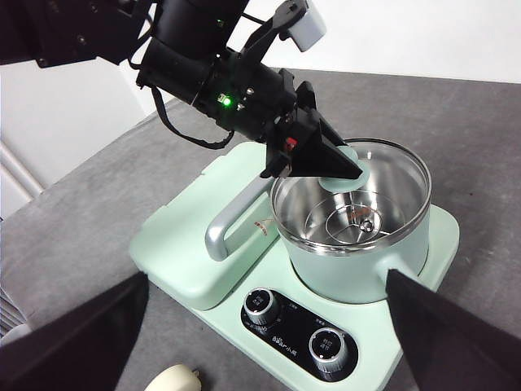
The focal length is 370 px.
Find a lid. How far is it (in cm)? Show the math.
Position in the image: (366, 217)
Edges: (287, 238), (422, 162)
Size in the image = sqrt((422 - 287)^2 + (238 - 162)^2) = 155 px
True size ≈ 15.5 cm
Depth = focal length * true size / size in the image = 370 * 15.5 / 155 = 37.0 cm
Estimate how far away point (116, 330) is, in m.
0.100
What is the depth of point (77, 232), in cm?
67.8
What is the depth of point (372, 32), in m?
0.745
